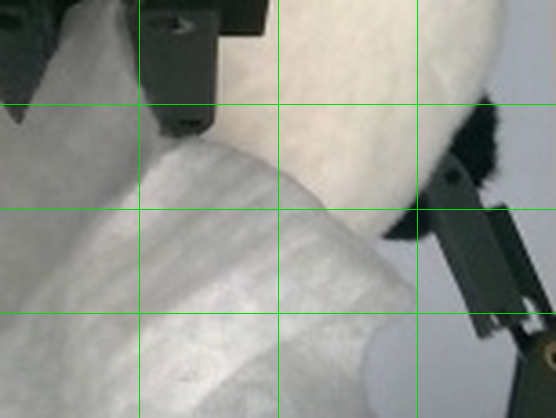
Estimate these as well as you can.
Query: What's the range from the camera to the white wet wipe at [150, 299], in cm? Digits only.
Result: 8.9
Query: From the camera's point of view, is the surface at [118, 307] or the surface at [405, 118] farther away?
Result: surface at [405, 118]
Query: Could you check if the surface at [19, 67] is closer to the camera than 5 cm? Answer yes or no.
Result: no
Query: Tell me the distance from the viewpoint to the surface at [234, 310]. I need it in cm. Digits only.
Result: 9.0
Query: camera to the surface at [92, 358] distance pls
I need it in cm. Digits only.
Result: 8.7
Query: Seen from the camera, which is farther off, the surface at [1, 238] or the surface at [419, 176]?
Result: surface at [419, 176]
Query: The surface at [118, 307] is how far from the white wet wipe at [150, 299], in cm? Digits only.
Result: 0.4
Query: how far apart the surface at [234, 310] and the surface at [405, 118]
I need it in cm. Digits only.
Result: 5.1
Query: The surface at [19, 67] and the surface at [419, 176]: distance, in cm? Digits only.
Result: 8.4
